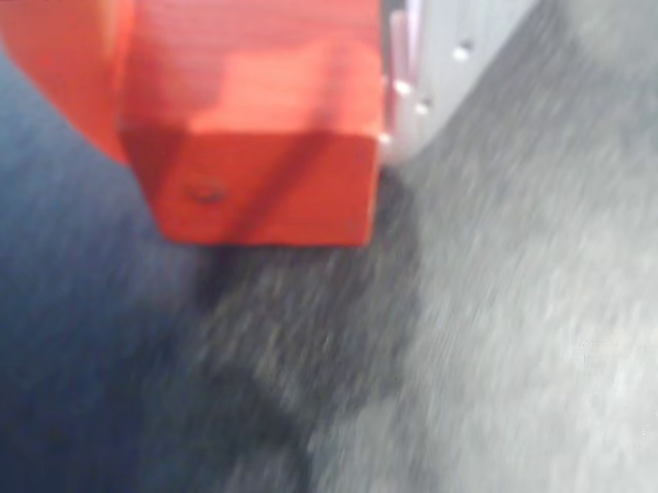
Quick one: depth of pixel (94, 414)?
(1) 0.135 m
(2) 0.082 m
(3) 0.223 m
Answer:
2
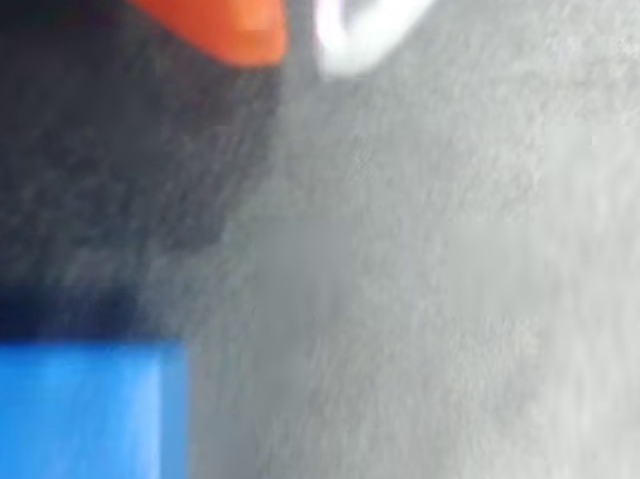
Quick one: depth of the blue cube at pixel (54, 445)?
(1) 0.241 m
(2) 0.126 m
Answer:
2
